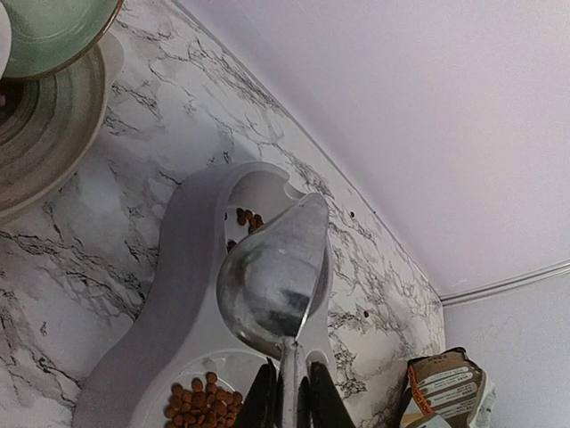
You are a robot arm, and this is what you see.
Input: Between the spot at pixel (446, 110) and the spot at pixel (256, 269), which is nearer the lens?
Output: the spot at pixel (256, 269)
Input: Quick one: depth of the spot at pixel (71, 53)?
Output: approx. 0.12 m
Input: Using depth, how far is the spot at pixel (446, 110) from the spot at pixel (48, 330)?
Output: approx. 0.53 m
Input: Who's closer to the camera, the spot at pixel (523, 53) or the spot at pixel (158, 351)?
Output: the spot at pixel (158, 351)
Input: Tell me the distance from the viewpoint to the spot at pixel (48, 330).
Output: approx. 0.12 m
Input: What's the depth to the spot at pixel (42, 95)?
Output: approx. 0.14 m
